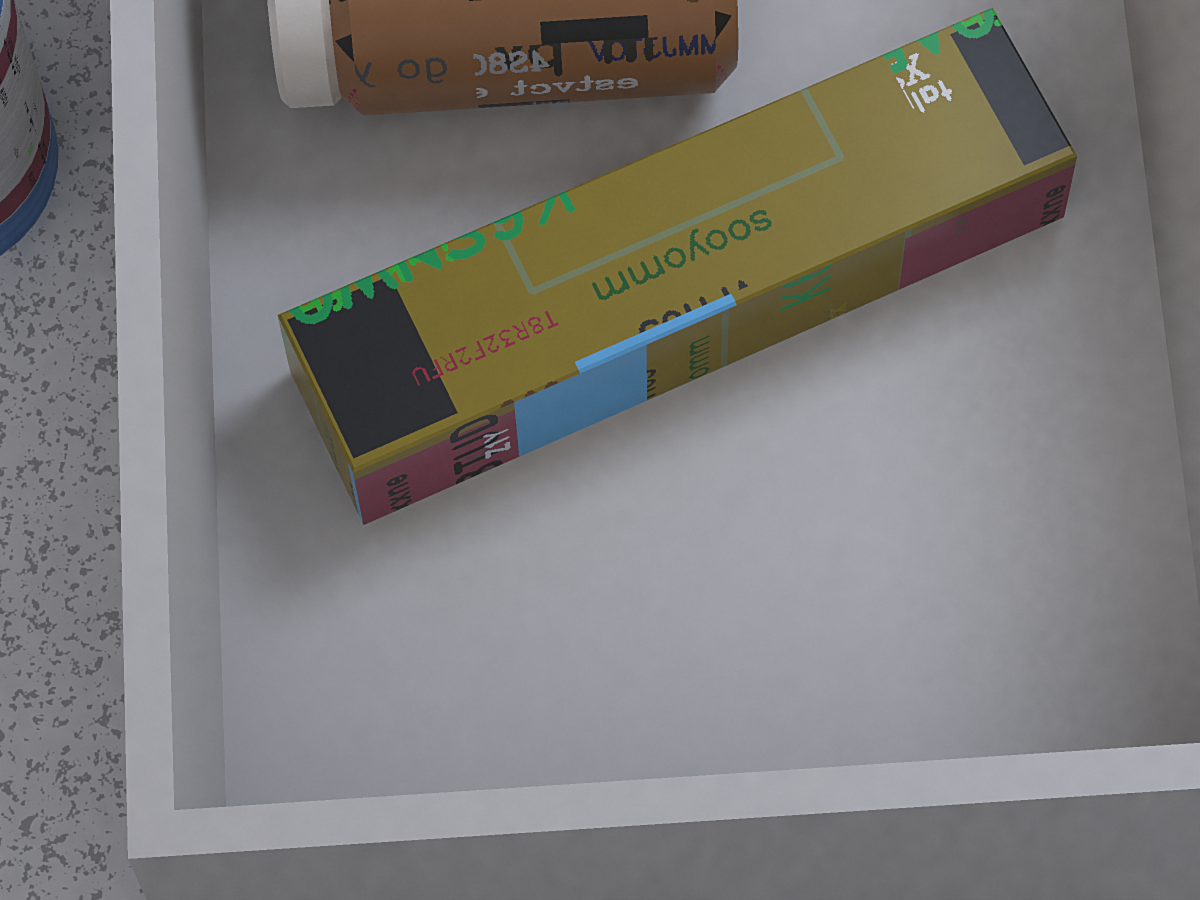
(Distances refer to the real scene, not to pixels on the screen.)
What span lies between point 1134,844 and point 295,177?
291 mm

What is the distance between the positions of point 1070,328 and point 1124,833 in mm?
179

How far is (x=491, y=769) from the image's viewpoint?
0.977 metres

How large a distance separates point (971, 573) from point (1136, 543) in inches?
1.64

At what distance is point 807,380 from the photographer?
1.013 meters

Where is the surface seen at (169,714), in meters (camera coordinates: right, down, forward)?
(-0.092, 0.056, 0.861)

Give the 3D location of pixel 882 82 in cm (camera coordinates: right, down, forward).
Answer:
(7.0, -9.1, 100.2)

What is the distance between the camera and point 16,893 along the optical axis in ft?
3.185

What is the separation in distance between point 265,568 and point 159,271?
12.1cm

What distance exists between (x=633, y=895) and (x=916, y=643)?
0.401 ft

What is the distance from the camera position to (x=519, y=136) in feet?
3.411

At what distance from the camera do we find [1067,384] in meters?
1.012

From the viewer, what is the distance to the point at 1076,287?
102.1 cm

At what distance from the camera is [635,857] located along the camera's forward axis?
0.873m

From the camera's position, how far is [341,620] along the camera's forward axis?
99.2cm

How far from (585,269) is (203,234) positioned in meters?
0.102

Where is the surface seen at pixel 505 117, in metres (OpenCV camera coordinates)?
(-0.024, -0.086, 1.042)

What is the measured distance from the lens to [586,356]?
976 mm
